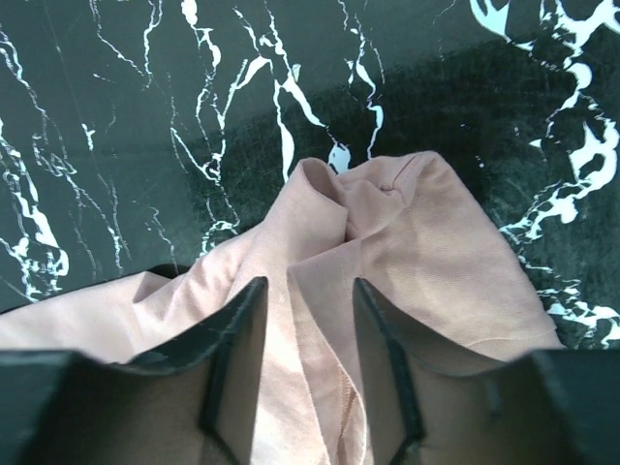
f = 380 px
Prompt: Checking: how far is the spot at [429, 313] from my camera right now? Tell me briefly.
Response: The depth of the spot at [429, 313] is 18.2 cm.

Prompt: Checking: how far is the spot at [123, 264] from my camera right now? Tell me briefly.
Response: The depth of the spot at [123, 264] is 24.8 cm.

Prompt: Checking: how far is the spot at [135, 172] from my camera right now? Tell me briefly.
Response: The depth of the spot at [135, 172] is 22.7 cm.

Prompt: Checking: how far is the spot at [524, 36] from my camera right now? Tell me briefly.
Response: The depth of the spot at [524, 36] is 14.9 cm.

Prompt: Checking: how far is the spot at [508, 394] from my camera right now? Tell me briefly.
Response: The depth of the spot at [508, 394] is 3.8 cm.

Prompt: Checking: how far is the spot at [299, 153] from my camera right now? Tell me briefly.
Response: The depth of the spot at [299, 153] is 19.1 cm.

